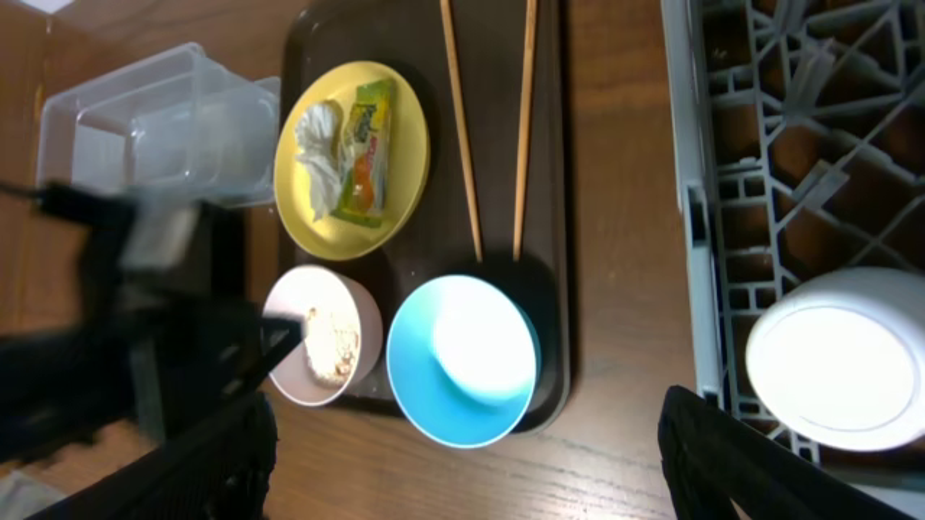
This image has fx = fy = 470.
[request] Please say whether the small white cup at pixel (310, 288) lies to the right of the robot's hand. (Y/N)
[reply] N
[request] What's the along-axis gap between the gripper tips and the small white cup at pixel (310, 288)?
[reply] Approximately 12.1in.
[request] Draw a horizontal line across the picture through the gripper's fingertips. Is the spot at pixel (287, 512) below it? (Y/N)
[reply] Y.
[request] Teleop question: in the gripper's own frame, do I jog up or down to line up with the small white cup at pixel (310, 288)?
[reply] Down.
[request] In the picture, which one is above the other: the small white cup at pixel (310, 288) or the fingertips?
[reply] The small white cup at pixel (310, 288).
